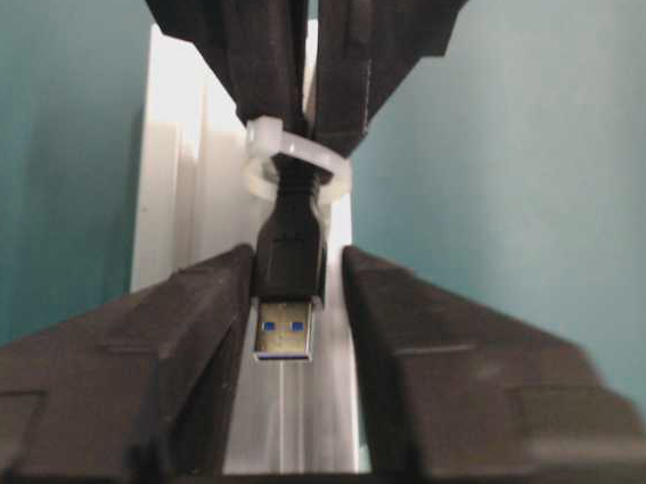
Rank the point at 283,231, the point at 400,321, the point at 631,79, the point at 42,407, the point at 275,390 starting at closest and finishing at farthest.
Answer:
the point at 42,407 < the point at 400,321 < the point at 283,231 < the point at 275,390 < the point at 631,79

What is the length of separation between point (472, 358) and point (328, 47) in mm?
61

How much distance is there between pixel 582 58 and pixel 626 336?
92 mm

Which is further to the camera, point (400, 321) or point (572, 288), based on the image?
point (572, 288)

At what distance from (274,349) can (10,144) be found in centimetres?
12.4

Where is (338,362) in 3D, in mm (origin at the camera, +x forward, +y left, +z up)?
(187, -4, -31)

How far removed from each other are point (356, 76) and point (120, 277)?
0.114 metres

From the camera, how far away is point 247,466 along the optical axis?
180 millimetres

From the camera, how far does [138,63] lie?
23.6cm

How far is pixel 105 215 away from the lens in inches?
8.58

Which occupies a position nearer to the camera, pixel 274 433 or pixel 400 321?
pixel 400 321

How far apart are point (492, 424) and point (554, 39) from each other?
19.7 cm

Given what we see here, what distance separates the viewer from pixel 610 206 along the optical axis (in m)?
0.221

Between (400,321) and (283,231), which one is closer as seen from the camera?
(400,321)

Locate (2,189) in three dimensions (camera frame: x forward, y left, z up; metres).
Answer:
(0.220, 0.098, 0.016)

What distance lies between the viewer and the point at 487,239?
0.711 ft

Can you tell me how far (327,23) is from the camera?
0.115 meters

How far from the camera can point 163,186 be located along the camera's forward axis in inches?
7.89

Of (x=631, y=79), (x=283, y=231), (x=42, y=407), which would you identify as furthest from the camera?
(x=631, y=79)

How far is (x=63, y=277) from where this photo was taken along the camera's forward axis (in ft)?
0.693

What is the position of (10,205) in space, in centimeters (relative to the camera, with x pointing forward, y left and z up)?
(21.9, 9.5, 1.1)

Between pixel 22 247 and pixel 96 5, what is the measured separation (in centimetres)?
8.8

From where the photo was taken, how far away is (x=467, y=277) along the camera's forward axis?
21.3 cm
